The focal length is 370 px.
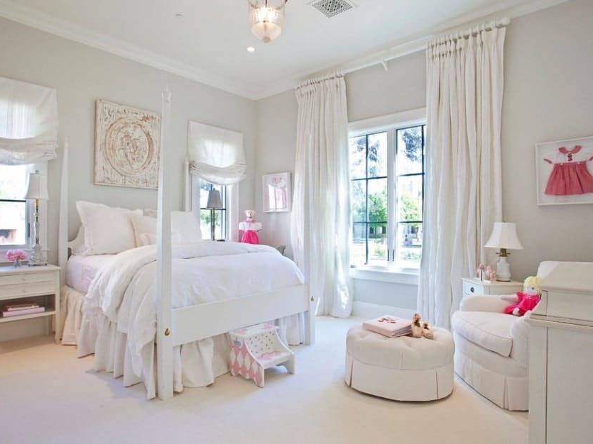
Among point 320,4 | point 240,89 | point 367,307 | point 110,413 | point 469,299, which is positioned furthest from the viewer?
point 240,89

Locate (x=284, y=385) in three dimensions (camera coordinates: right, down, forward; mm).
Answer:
(-76, 1038, 2366)

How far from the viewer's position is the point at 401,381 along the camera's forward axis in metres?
2.12

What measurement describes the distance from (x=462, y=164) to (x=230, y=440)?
2826 mm

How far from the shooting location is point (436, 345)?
2.17m

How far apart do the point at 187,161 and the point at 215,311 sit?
2.55m

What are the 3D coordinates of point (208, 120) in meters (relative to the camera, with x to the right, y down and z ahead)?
(-1.11, -1.28, 4.72)

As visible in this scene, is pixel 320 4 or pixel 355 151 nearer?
pixel 320 4

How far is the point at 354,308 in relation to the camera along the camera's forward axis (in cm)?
424

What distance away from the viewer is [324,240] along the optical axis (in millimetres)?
4311

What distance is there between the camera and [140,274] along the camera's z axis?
231 cm

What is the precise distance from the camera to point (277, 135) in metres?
5.05

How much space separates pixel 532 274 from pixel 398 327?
1494 millimetres

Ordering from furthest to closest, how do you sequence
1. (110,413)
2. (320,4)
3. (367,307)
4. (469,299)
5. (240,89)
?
1. (240,89)
2. (367,307)
3. (320,4)
4. (469,299)
5. (110,413)

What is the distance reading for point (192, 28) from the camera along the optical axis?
11.7 feet

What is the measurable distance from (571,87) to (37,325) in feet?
16.1

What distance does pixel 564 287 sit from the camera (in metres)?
0.94

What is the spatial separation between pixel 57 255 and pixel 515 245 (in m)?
3.92

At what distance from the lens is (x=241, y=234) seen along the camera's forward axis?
5.01 metres

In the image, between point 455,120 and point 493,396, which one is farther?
point 455,120

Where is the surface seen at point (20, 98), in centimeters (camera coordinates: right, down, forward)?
(-237, -107, 322)

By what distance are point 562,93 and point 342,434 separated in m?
2.99

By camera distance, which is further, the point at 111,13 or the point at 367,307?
the point at 367,307
